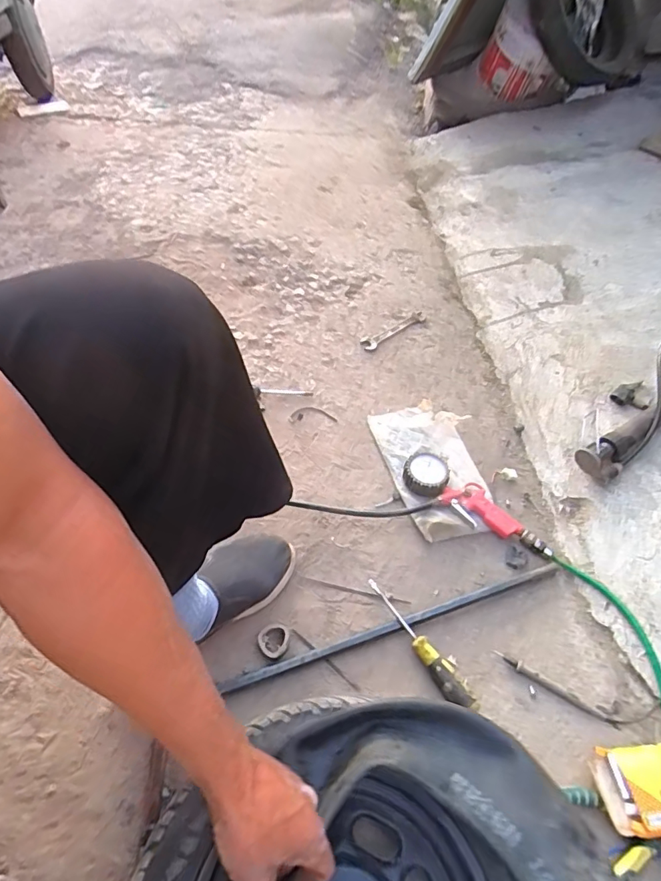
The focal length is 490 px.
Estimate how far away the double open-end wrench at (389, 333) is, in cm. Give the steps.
Edges: (362, 348), (425, 316)
Physical size across the line of sight ≈ 15.5 cm
Size in pixels = √((425 - 362)² + (348 - 316)²) = 71 px
Depth = focal length · physical size / size in pixels = 490 · 15.5 / 71 = 107.0 cm
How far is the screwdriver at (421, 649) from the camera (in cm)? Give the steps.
Edges: (372, 579), (454, 703)
Physical size across the line of sight ≈ 19.5 cm
Size in pixels = √((454 - 372)² + (703 - 579)²) = 149 px
Depth = focal length · physical size / size in pixels = 490 · 19.5 / 149 = 64.1 cm
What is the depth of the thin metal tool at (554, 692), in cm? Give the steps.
Edges: (497, 653), (624, 725)
Physical size across the line of sight ≈ 18.4 cm
Size in pixels = √((624 - 497)² + (725 - 653)²) = 146 px
Depth = focal length · physical size / size in pixels = 490 · 18.4 / 146 = 61.8 cm
